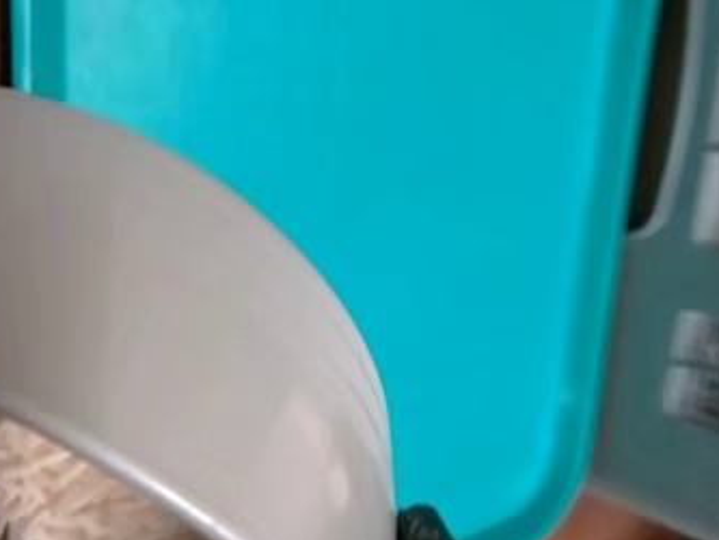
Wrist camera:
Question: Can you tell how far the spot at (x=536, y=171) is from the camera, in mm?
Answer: 351 millimetres

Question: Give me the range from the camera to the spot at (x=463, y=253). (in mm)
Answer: 332 millimetres

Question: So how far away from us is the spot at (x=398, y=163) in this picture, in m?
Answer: 0.298 metres

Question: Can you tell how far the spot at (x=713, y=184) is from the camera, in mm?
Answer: 353 millimetres

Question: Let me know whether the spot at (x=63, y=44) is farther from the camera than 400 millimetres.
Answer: no

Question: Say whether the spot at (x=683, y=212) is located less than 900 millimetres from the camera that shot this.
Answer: yes

